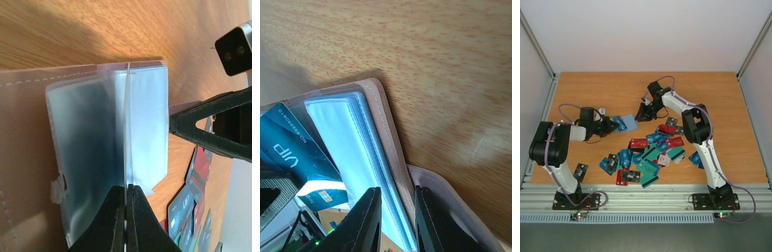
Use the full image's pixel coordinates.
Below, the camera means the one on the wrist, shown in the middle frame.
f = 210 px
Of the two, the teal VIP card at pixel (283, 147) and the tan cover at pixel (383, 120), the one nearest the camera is the tan cover.
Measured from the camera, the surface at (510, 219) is 7cm away.
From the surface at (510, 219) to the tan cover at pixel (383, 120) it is 6cm.
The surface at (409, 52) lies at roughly 7cm from the camera.
